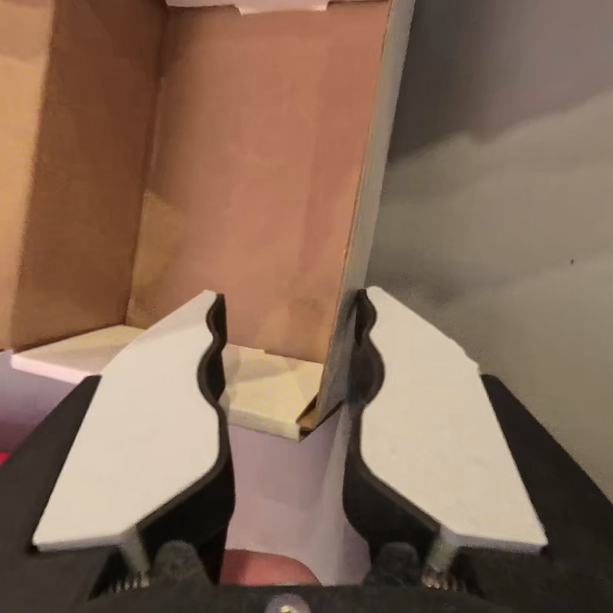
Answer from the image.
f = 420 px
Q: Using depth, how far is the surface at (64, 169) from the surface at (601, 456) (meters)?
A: 0.202 meters
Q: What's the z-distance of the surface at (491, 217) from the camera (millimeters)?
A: 149 millimeters
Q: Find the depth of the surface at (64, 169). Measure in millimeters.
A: 147 millimeters
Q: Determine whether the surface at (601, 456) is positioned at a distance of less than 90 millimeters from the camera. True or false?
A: false
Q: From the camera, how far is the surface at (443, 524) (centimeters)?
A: 6.2 centimeters
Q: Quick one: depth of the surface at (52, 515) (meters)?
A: 0.061 meters
